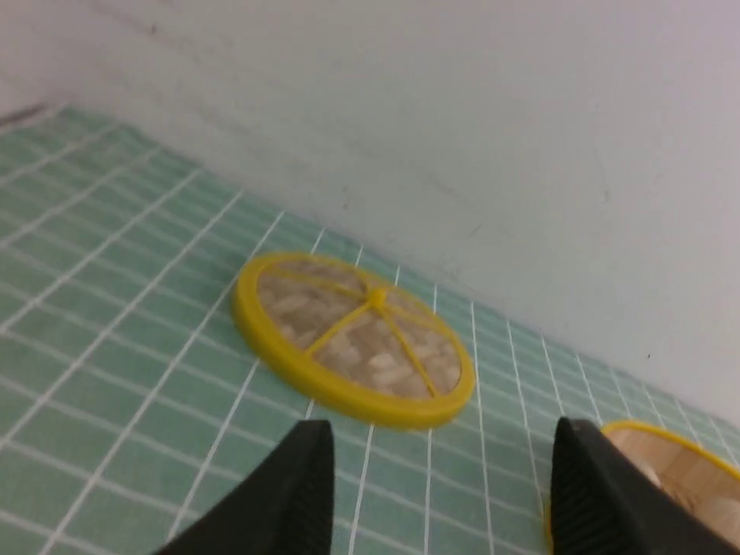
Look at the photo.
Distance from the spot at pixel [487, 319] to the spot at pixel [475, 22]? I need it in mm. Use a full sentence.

distance from the spot at pixel [475, 22] to the spot at pixel [487, 319] is roughly 335 mm

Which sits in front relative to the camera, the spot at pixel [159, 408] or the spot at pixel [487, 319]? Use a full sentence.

Depth-wise, of the spot at pixel [159, 408] and the spot at pixel [487, 319], the nearer is the spot at pixel [159, 408].

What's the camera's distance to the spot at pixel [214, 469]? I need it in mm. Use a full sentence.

The depth at the spot at pixel [214, 469] is 434 mm.

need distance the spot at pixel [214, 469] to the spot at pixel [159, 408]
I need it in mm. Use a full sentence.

Taking depth into account, the spot at pixel [214, 469] and the spot at pixel [159, 408] are 59 mm apart.

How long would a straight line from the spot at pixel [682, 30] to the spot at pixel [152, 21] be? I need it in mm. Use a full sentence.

The estimated distance from the spot at pixel [152, 21] to the spot at pixel [682, 30] is 553 mm.

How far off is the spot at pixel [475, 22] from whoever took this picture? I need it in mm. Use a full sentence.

The picture puts the spot at pixel [475, 22] at a depth of 723 mm.

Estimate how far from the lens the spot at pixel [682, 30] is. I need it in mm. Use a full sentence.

Along the camera's viewing axis, the spot at pixel [682, 30] is 708 mm out.

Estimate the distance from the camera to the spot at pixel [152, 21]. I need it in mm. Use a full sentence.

In this image, the depth of the spot at pixel [152, 21] is roughly 756 mm.

